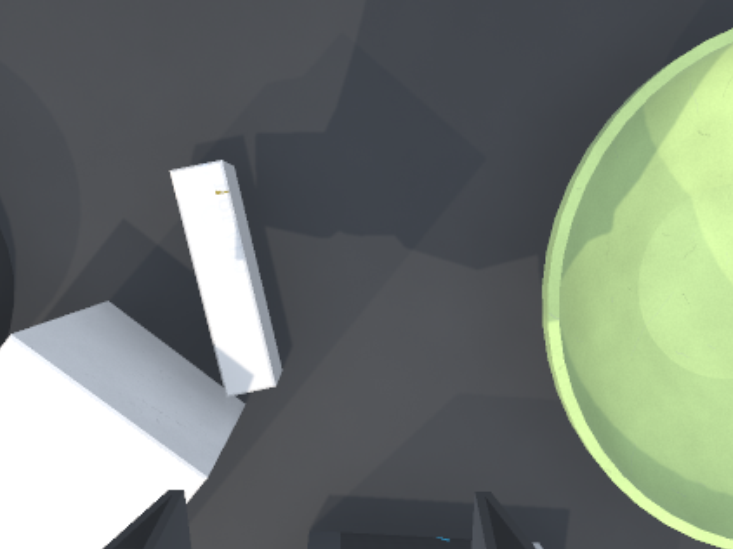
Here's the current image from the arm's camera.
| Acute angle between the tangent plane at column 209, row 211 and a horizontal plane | 0° |
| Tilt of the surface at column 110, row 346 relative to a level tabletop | 90° |
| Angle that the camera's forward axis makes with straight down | 5° |
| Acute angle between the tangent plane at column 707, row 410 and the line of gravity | 63° |
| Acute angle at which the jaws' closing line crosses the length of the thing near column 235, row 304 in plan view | 78° |
